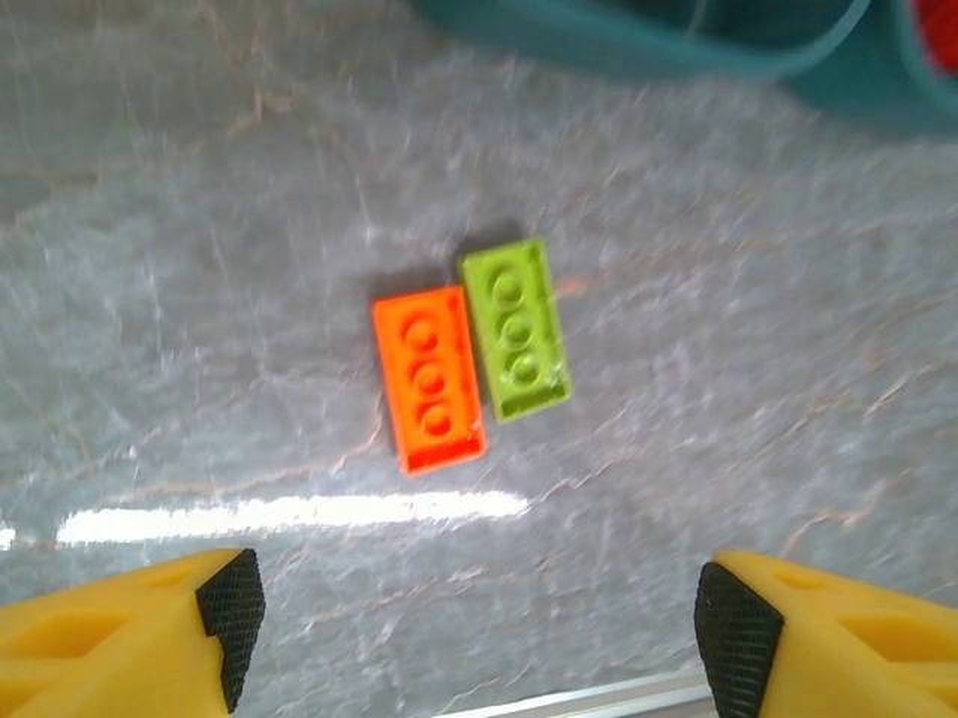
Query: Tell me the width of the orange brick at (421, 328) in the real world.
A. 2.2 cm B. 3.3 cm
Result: B
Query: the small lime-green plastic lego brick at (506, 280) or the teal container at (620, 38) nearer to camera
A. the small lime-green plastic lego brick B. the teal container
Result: B
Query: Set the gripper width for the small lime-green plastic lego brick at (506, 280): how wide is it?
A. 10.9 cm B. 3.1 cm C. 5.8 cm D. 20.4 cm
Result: B
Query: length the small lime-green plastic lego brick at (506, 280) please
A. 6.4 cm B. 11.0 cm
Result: A
